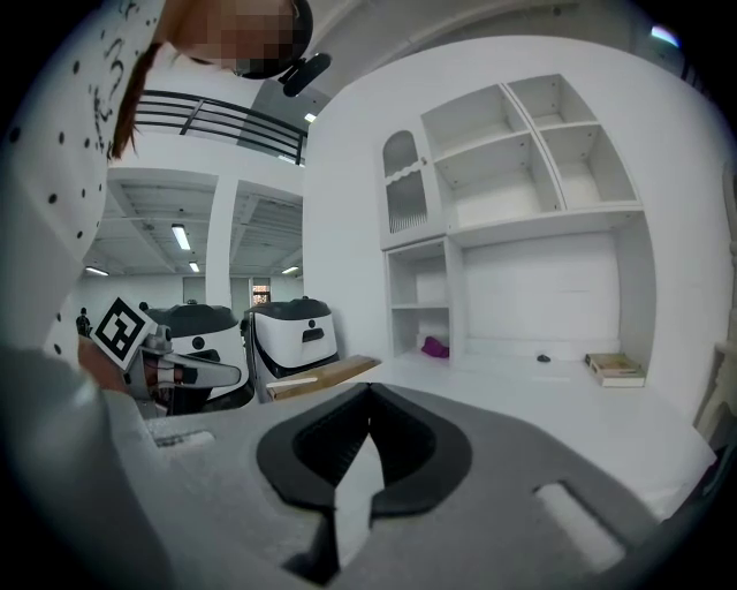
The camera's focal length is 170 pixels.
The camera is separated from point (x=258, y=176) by 1.47 m.
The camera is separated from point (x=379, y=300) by 1.09 m.
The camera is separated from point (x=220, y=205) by 1.23 m.
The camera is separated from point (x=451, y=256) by 0.60 m.
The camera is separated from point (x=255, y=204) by 1.92 m.
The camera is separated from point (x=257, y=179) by 1.47 m.
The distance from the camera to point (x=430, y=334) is 0.87 m.
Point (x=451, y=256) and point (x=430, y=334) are 0.44 m apart.
